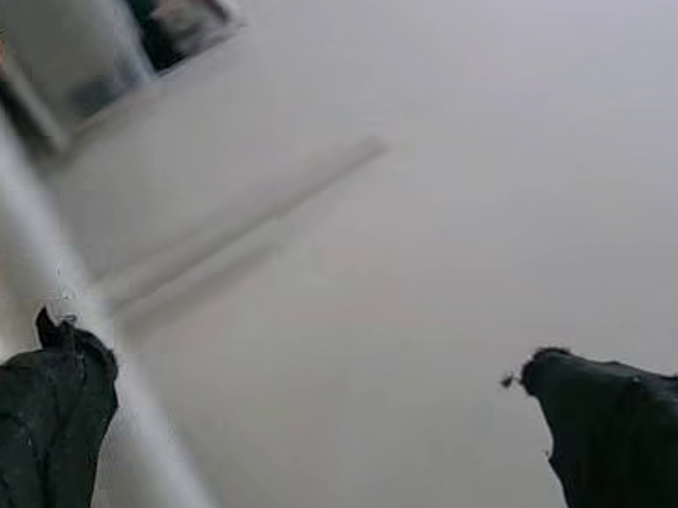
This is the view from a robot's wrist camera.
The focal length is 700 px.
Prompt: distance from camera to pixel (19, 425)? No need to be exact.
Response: 7cm

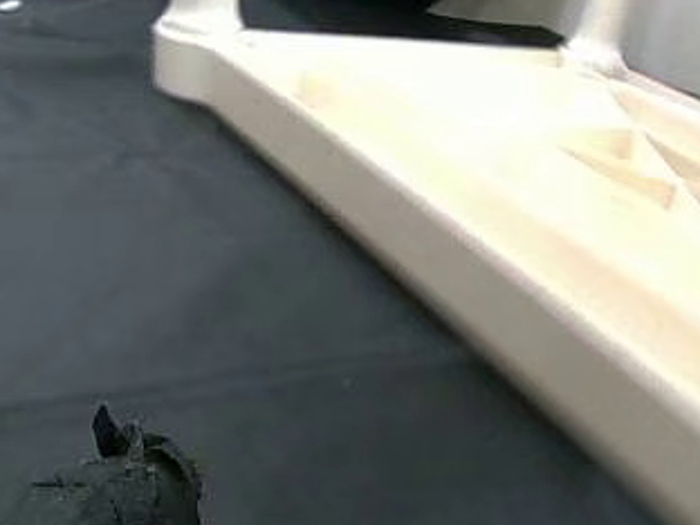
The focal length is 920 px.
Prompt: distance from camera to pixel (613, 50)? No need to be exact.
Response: 66cm

